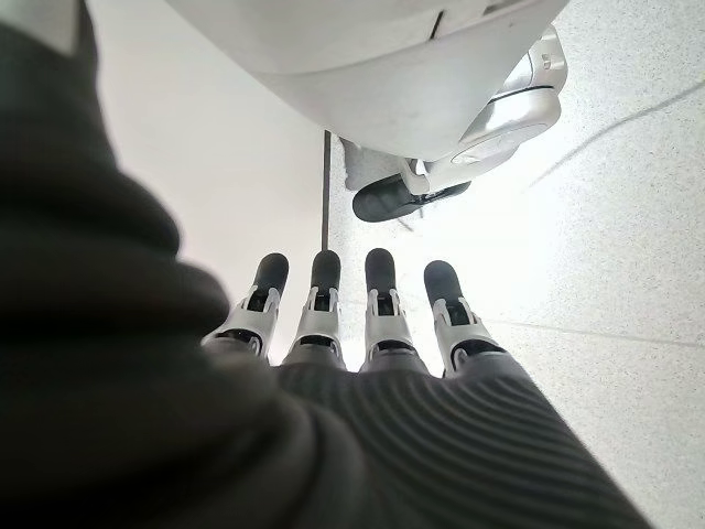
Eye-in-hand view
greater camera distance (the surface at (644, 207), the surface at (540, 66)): surface at (644, 207)
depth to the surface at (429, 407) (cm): 6.2
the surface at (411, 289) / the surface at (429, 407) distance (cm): 48.4
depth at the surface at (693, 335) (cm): 43.6
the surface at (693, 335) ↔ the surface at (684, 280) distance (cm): 7.9
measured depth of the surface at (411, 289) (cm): 53.1
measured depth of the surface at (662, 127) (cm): 41.2
